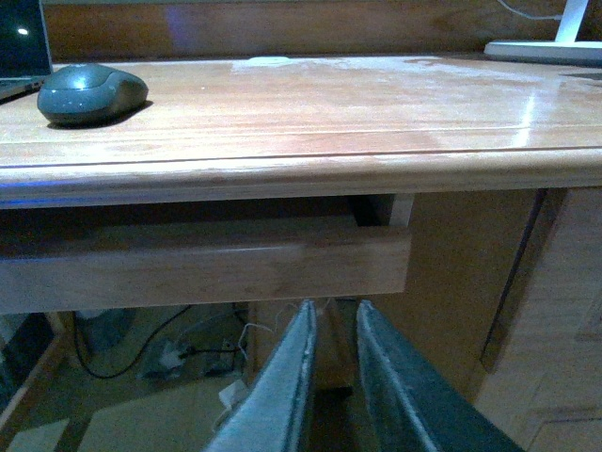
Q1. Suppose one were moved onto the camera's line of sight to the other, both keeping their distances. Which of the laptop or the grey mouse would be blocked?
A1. the laptop

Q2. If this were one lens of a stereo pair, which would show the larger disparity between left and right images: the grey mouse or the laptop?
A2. the grey mouse

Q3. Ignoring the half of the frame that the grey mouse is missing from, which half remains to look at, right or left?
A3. left

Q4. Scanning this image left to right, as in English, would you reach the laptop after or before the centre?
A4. before

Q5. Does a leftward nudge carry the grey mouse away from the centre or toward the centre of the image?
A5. away from the centre

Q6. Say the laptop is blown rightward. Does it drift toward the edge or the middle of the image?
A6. the middle

